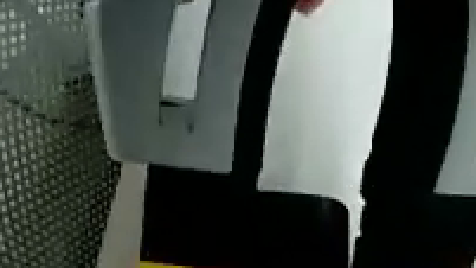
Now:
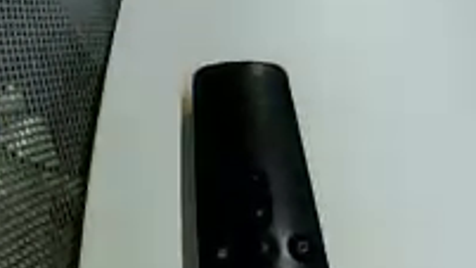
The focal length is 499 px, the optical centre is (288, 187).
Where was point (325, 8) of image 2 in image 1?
hidden
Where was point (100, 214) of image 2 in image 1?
out of view
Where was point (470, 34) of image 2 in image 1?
out of view
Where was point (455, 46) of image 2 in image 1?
out of view
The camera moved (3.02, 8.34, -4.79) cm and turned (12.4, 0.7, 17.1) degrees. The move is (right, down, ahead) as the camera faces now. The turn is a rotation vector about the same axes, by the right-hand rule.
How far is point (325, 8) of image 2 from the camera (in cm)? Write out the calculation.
Match in image 1: hidden, so can't triangulate
Estimated depth: about 24.5 cm
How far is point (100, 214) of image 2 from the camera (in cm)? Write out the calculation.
Match in image 1: out of view, so can't triangulate
Estimated depth: about 16.9 cm
